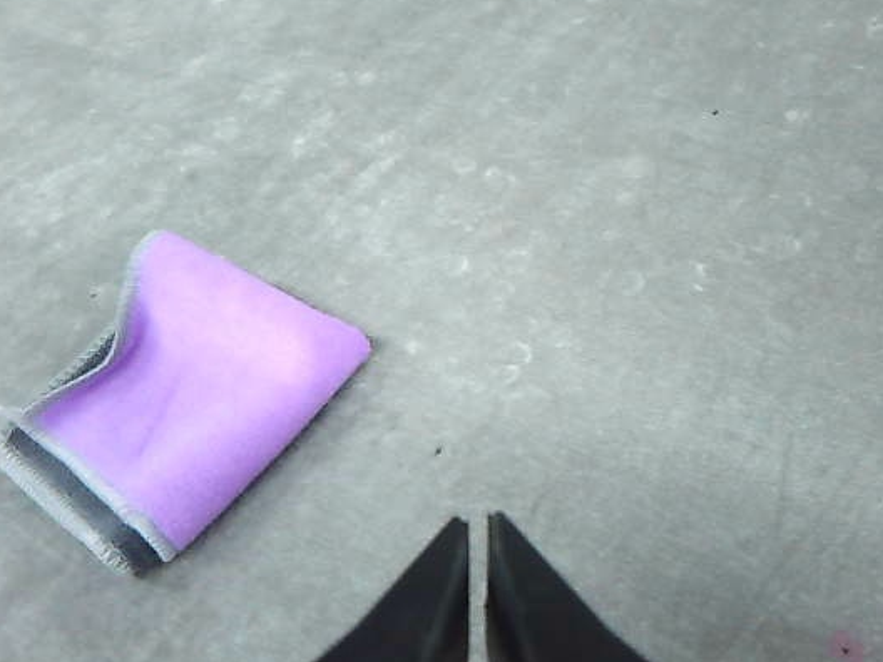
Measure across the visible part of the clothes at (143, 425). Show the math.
True span ≈ 12.8 cm
Opposite edges: (59, 522), (268, 284)
Span in pixels = √((268 − 59)² + (522 − 284)²) = 317 px
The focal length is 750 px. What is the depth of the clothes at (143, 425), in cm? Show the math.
Distance from the camera = focal length × true span / span in pixels = 750 × 12.8 / 317 = 30.3 cm
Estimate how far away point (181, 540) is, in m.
0.28
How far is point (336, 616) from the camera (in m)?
0.27
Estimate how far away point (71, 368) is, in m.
0.34
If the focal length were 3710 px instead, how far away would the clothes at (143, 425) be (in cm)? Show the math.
Distance from the camera = focal length × true span / span in pixels = 3710 × 12.8 / 317 = 149.8 cm
